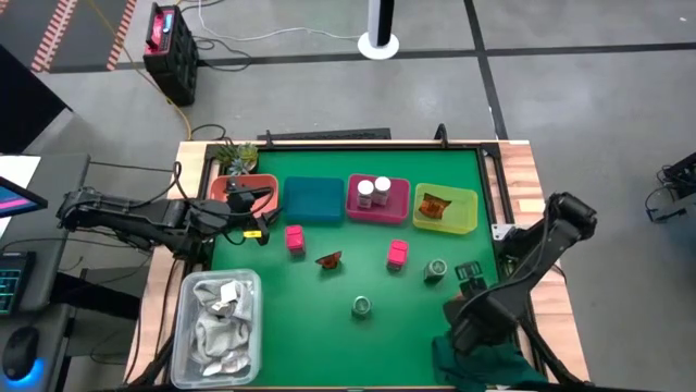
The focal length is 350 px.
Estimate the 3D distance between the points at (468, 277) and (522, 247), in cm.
20.7
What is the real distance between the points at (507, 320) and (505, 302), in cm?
3.0
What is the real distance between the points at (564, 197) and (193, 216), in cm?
74.2
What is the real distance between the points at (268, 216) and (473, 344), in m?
0.516
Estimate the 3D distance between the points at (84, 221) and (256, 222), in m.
0.369
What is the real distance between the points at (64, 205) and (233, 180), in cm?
36.6
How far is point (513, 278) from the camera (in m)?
0.610
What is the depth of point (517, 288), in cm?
60.4
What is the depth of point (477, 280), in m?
0.799
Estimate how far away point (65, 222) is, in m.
0.754
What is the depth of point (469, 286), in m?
0.790
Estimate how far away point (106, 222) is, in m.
0.810
